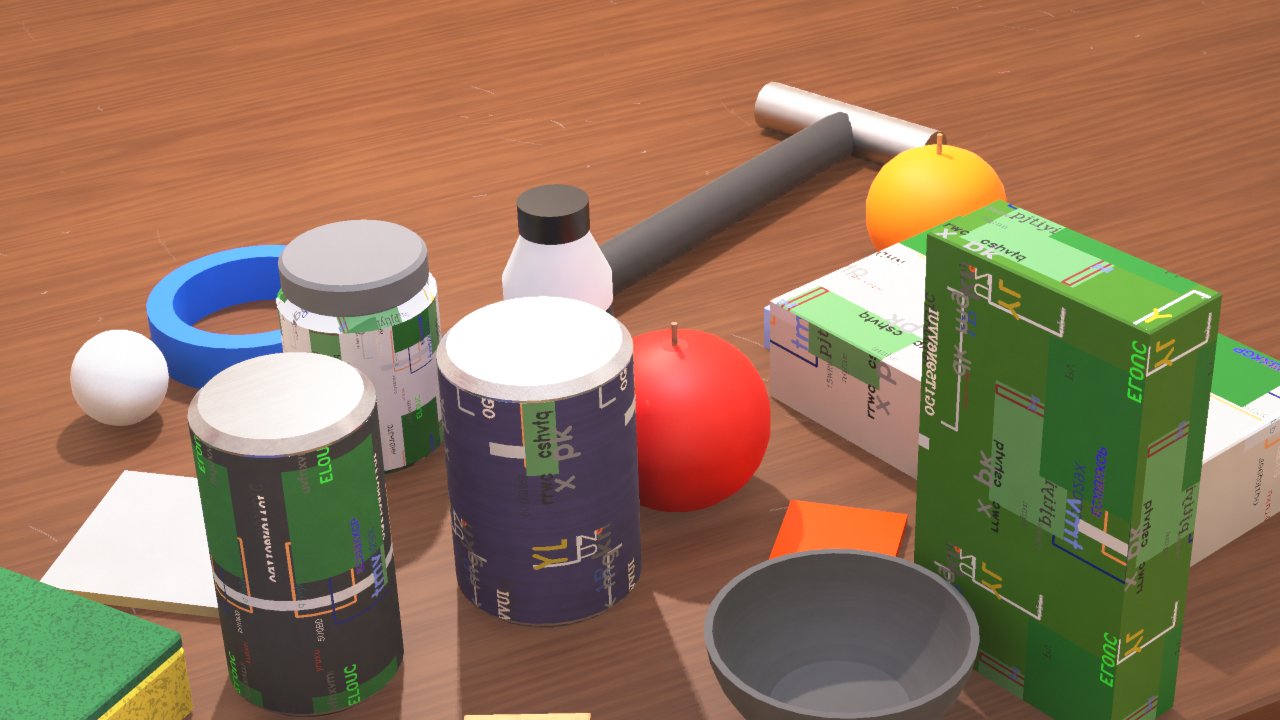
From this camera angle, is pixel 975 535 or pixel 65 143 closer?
pixel 975 535

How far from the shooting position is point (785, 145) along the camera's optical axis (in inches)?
45.57

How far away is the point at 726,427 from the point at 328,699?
19.2 centimetres

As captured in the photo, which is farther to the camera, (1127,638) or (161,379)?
(161,379)

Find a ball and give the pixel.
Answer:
[119,377]

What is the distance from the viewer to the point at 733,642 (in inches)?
31.66

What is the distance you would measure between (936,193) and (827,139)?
143 millimetres

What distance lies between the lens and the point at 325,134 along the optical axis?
49.14 inches

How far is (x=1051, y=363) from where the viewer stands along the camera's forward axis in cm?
72.9

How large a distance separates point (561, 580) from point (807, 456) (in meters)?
0.158

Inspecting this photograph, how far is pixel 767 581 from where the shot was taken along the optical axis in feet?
2.681

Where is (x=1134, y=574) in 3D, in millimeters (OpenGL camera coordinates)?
(167, -72, -742)

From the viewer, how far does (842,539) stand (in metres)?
0.887

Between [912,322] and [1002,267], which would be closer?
[1002,267]

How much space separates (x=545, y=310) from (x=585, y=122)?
1.396 feet

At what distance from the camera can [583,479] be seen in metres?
0.816

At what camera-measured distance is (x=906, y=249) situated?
1.001 metres

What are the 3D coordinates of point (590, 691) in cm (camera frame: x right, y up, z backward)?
(-1.8, -12.3, -81.7)

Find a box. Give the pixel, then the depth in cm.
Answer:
(1063, 456), 74.1 cm
